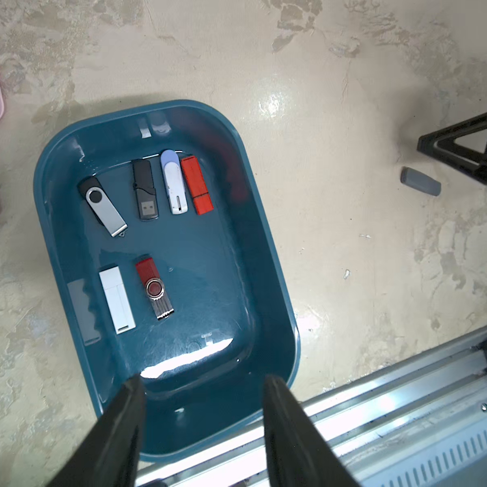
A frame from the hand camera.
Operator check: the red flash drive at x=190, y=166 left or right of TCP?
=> Relative to the end effector, the red flash drive at x=190, y=166 falls on the left.
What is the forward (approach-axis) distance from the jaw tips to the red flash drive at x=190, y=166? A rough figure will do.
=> Depth-wise, along the approach, the red flash drive at x=190, y=166 lies in front of the fingers by 210 mm.
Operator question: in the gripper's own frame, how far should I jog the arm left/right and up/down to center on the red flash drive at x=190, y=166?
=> In gripper coordinates, pointing the fingers straight at the red flash drive at x=190, y=166 calls for a shift of 17 mm to the left and 24 mm up.
